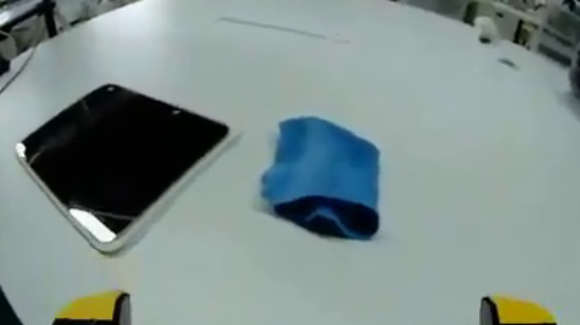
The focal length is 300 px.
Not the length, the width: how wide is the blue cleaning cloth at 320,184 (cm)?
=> Around 8.5 centimeters, I'd say.
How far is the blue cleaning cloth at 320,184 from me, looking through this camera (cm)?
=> 20.3 centimeters from the camera.
